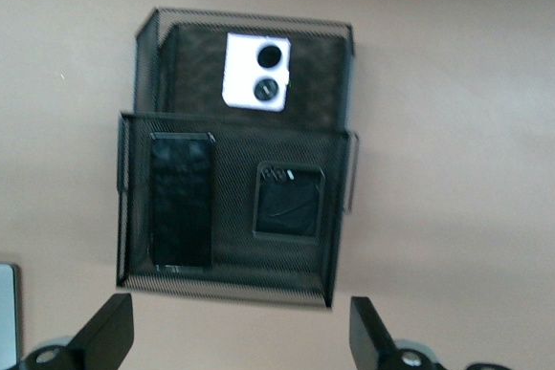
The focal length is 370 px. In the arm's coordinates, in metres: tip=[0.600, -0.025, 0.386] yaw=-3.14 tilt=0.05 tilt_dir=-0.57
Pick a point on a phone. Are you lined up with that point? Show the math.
Phone: pixel (181, 155)
Spot straight below the gripper: (267, 205)
Error right in the picture ≈ -0.095 m
Error up in the picture ≈ 0.056 m
Picture right, in the arm's axes = (cos(yaw), sin(yaw)) = (cos(-3.14), sin(-3.14)) = (-1.000, -0.002)
Picture up, in the arm's axes = (-sin(yaw), cos(yaw)) = (0.002, -1.000)
Move = error right × picture right + error up × picture up = -0.095 × (-1.000, -0.002) + 0.056 × (0.002, -1.000) = (0.095, -0.056) m
Target = tip + move = (0.600, -0.025) + (0.095, -0.056) = (0.695, -0.081) m
Distance to move = √(0.095² + (-0.056)²) = 0.110 m
Lined up (within 0.02 m)? 0.110 ≥ 0.02, so no
